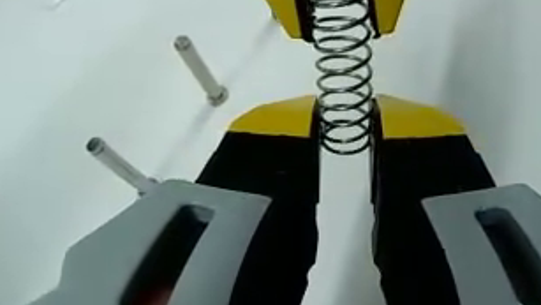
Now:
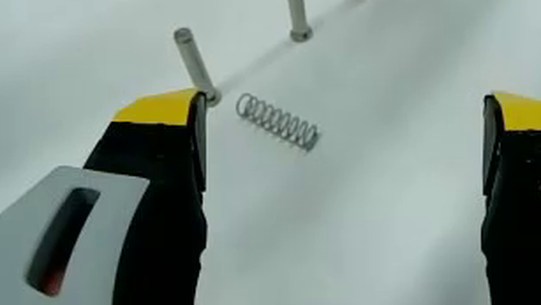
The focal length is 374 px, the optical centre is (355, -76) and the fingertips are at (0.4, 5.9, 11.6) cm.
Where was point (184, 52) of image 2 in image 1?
[103, 159]
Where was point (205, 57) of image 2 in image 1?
[129, 154]
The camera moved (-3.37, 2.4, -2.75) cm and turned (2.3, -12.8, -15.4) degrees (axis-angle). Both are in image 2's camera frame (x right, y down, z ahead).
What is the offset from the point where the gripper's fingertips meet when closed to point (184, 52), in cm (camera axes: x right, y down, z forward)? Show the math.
In image 1: (103, 159)
Lens distortion: too large to triangulate
Depth by eye ~ 19.0 cm
Right of the camera ~ -9.8 cm
Down from the camera ~ 7.3 cm
From the fingertips = (right, down, depth) - fingertips = (-9.8, 7.3, 19.0) - (0.4, 5.9, 11.6) = (-10.2, 1.4, 7.4) cm
Between the fingers? no
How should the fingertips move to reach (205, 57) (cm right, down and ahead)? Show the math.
In image 1: (129, 154)
Lens distortion: too large to triangulate
Depth by eye ~ 25.2 cm
Right of the camera ~ -11.2 cm
Down from the camera ~ 10.0 cm
From the fingertips = (right, down, depth) - fingertips = (-11.2, 10.0, 25.2) - (0.4, 5.9, 11.6) = (-11.6, 4.1, 13.6) cm
Between the fingers? no
